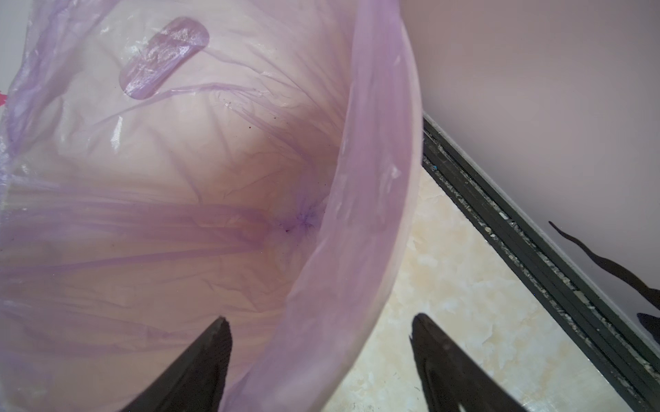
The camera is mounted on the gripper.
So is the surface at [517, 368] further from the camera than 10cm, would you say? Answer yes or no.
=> yes
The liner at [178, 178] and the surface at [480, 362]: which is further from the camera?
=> the surface at [480, 362]
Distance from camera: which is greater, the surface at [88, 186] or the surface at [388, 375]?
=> the surface at [388, 375]
